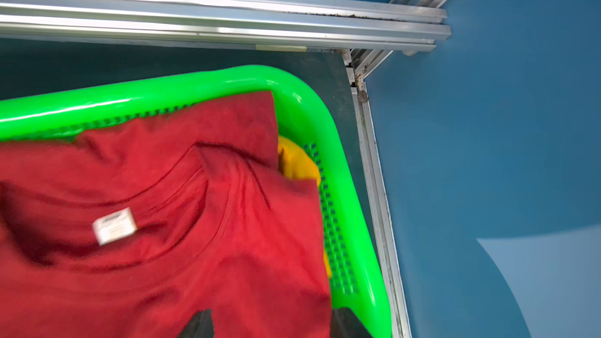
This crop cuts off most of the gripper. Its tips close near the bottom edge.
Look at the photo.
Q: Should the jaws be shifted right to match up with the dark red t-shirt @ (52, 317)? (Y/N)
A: N.
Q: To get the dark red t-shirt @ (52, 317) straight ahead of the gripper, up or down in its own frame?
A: Down.
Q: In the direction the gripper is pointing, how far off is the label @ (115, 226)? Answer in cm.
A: 9.8cm.
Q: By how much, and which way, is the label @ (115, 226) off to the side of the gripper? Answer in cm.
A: 11.9cm left.
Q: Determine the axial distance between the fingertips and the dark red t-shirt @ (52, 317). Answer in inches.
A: 2.3in.
